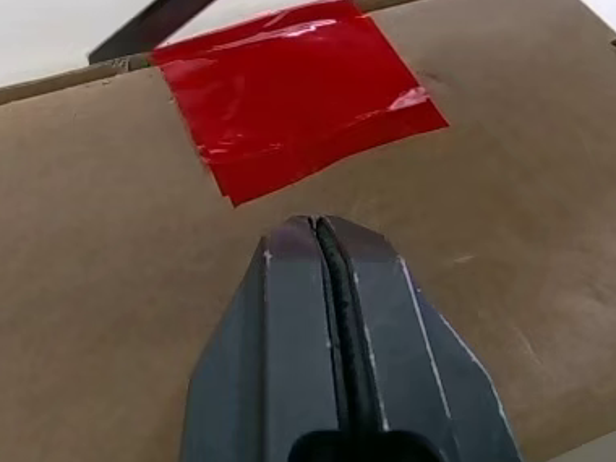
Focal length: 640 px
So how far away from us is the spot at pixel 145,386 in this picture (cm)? 9.2
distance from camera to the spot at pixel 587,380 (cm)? 10.1
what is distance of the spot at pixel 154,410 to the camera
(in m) 0.091
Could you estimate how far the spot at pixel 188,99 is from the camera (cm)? 12.5
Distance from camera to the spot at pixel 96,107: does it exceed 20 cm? nope
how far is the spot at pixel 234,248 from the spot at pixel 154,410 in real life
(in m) 0.029
